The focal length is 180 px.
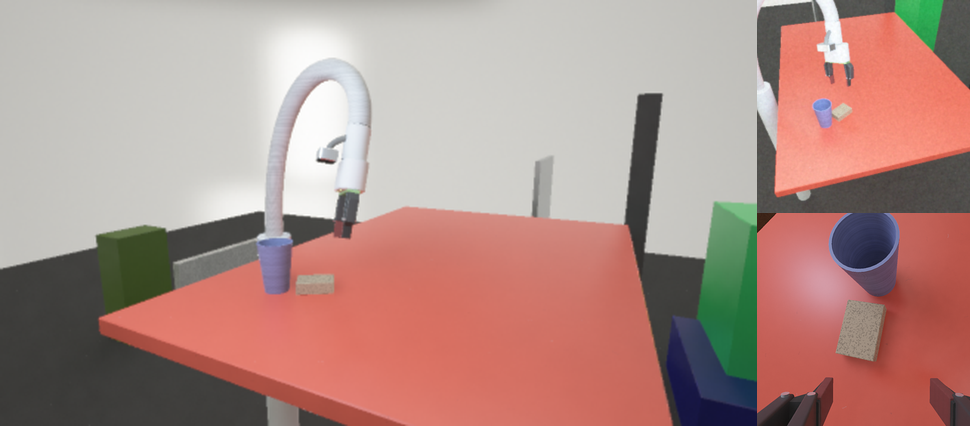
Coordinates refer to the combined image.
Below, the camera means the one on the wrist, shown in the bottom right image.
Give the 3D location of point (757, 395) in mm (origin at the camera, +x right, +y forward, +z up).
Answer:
(-149, 264, -107)

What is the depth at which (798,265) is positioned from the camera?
294 mm

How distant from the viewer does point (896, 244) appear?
156mm

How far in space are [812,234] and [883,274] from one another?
18.5 centimetres

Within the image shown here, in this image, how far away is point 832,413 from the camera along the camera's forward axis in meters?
0.234

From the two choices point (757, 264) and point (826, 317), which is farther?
point (757, 264)

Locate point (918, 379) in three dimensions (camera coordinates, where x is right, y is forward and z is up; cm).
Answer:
(6.6, 21.8, -7.3)

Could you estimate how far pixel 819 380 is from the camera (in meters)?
0.247

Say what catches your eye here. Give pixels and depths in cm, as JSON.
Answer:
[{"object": "box", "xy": [861, 330], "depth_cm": 22.4}, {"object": "cup", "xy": [867, 249], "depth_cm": 22.3}]

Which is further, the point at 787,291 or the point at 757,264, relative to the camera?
the point at 757,264

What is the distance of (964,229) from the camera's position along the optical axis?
0.242 metres

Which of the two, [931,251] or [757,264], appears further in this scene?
[757,264]

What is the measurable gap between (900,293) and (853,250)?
8.3cm

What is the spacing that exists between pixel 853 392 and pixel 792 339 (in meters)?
0.115

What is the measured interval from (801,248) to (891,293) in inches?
6.62

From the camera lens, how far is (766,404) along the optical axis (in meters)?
0.258

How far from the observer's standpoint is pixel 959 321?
22.0 cm

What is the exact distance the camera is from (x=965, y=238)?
23.9 cm
